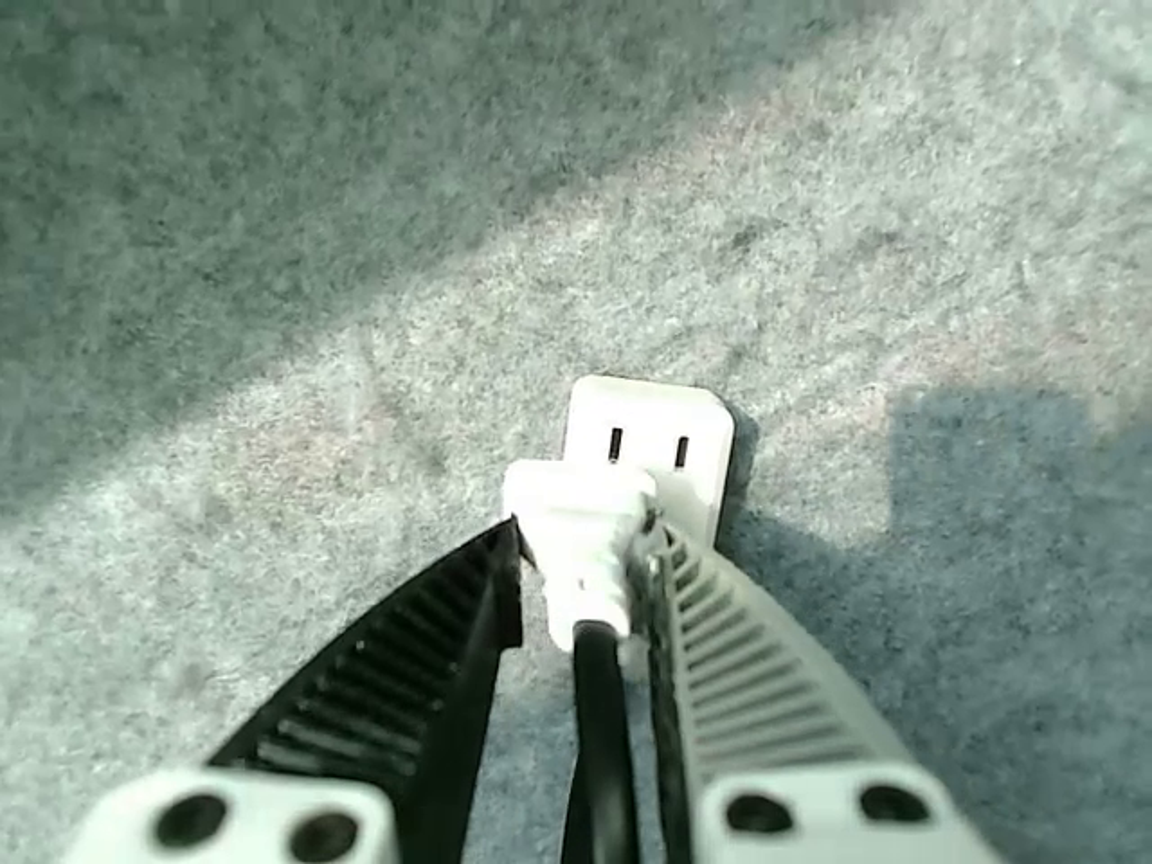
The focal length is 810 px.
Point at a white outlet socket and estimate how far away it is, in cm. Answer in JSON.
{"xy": [657, 441], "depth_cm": 16.0}
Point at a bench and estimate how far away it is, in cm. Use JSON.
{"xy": [272, 270], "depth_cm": 15.8}
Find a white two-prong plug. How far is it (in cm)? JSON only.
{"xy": [576, 522], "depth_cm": 13.2}
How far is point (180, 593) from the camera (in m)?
0.172
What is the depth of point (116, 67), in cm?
15.0
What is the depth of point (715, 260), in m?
0.156
